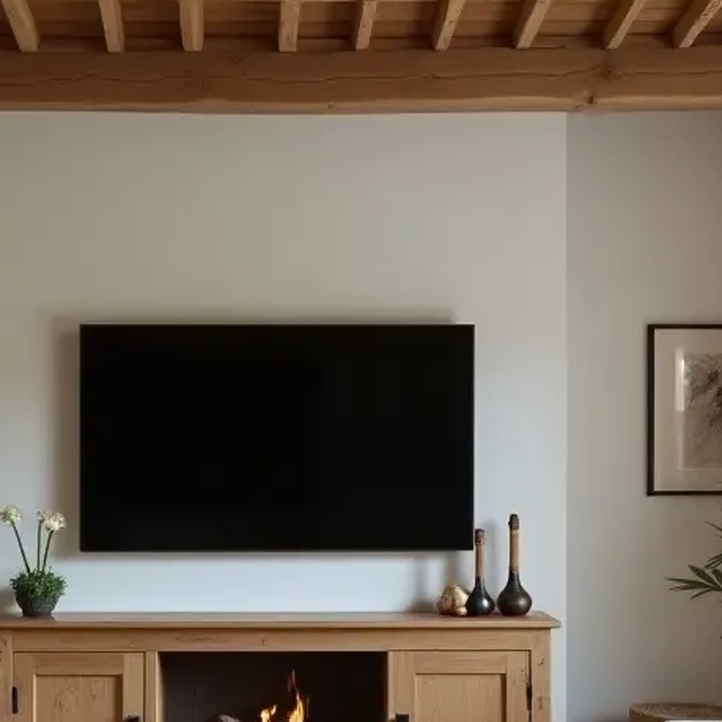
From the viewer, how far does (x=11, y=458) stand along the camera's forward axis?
5611mm

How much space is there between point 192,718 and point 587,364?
6.89ft

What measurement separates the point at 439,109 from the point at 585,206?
0.95 metres

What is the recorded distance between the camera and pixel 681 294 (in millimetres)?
6196

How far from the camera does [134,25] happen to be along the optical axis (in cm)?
533

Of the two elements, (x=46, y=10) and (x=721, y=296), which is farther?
(x=721, y=296)

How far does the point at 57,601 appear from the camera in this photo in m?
5.43

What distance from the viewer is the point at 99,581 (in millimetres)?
5595

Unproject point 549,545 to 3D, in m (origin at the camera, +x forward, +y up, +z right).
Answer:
(5.74, -0.69, 0.71)

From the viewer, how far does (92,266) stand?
5.70 m

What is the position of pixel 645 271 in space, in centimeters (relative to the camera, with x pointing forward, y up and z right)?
(620, 35, 113)

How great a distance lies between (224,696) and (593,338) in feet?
6.69

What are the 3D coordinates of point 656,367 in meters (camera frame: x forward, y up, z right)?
(6.15, -0.03, 1.17)

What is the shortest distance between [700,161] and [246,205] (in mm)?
1843

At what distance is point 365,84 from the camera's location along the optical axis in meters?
5.48

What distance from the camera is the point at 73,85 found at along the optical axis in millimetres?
5397

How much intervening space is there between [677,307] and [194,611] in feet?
7.46

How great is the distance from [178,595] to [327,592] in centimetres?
56

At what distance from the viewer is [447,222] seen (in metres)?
5.80
